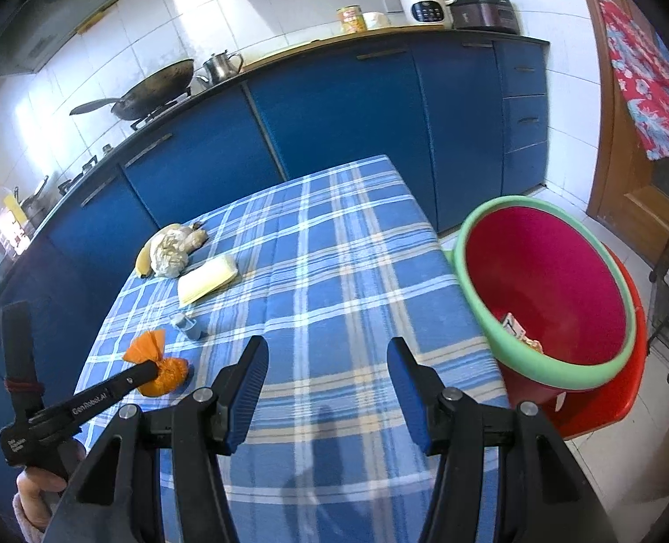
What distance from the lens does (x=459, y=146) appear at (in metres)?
0.794

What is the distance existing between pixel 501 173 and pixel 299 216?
991 mm

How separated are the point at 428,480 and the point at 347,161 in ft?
2.421

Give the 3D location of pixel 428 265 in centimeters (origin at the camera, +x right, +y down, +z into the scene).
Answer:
(8.8, -0.5, 24.4)

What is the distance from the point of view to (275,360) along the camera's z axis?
0.218 meters

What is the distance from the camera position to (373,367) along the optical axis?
0.624ft

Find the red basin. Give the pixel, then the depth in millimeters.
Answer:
(547,289), 323 millimeters

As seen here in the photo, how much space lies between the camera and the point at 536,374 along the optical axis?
15.3 cm

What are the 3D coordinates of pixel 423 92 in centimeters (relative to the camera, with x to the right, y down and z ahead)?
(26.4, -52.8, 64.0)

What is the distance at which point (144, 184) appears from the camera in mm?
555

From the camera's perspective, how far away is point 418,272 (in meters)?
0.242

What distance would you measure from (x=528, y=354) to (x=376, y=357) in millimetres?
121

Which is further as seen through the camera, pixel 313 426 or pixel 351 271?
pixel 351 271

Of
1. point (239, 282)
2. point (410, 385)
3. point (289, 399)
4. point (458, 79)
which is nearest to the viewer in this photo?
point (410, 385)

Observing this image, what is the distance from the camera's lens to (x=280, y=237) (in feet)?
1.162

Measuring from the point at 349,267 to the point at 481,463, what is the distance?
234 millimetres

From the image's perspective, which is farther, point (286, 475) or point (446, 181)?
point (446, 181)

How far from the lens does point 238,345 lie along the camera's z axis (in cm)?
24.2
